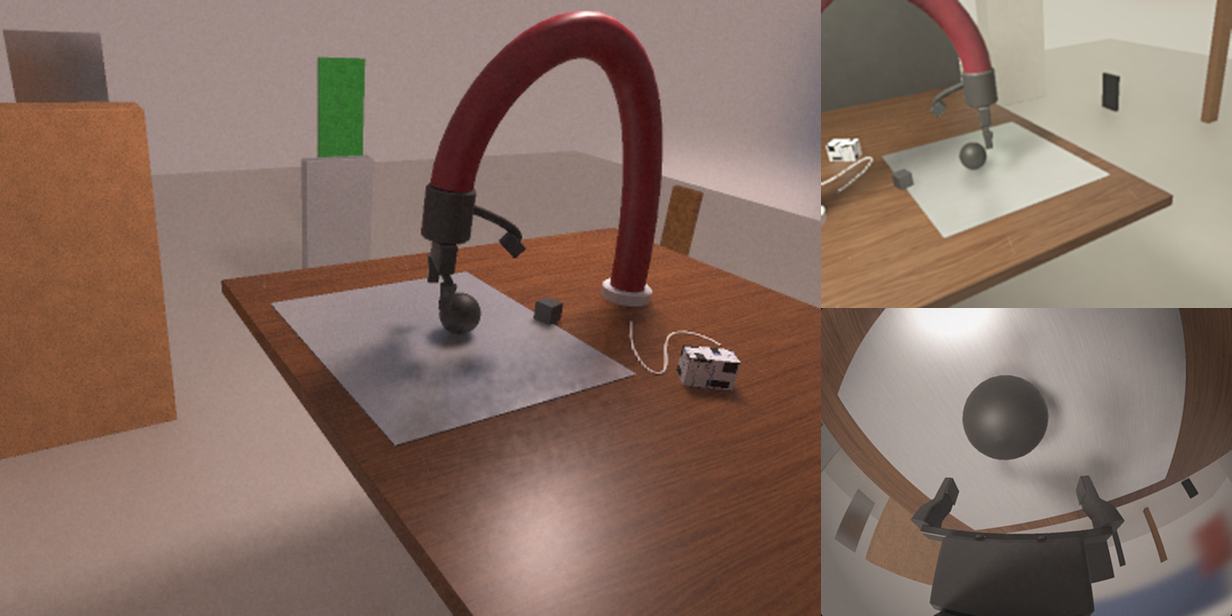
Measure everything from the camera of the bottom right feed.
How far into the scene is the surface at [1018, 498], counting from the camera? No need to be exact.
approximately 10 inches

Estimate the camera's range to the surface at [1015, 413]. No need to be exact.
approximately 4 inches

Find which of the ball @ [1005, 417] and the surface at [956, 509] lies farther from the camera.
the surface at [956, 509]

